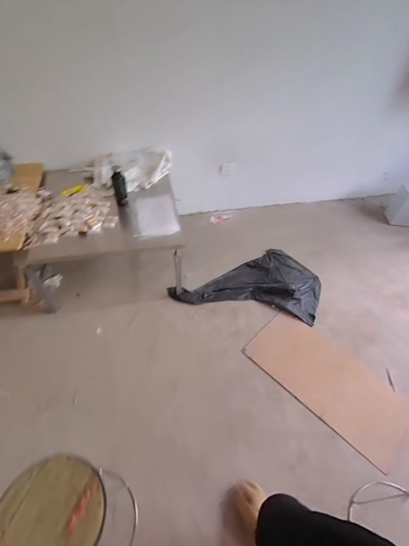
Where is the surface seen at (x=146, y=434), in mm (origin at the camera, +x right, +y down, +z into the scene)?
(-249, 688, 1257)

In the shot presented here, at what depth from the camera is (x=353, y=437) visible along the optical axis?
1268 millimetres

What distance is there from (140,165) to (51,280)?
0.810m

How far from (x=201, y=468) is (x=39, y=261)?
1126 mm

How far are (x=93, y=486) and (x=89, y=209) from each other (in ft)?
3.616

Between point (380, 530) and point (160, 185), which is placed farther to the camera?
point (160, 185)

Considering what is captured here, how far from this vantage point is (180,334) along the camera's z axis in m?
1.556

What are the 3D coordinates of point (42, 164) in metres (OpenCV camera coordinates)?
(-0.880, -0.587, 1.594)

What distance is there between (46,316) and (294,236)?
1.603 metres

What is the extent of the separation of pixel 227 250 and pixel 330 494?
138.9cm

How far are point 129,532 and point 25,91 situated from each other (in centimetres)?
190.2

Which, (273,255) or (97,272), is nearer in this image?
(97,272)

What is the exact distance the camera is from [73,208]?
1395mm

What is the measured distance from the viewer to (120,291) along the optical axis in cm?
162.5

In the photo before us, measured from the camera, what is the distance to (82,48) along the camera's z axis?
137.6 cm

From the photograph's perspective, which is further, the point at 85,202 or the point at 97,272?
the point at 97,272

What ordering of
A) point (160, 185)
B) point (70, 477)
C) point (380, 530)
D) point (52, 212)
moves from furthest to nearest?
point (160, 185), point (52, 212), point (380, 530), point (70, 477)

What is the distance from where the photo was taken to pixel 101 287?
1.645 meters

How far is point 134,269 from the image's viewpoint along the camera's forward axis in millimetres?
1745

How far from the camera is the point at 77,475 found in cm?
80.1

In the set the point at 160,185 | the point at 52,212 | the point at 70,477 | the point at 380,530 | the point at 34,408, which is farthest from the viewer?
the point at 160,185

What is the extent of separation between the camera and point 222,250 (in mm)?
2029

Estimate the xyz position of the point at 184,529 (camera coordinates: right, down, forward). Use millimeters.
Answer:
(-70, 891, 1023)
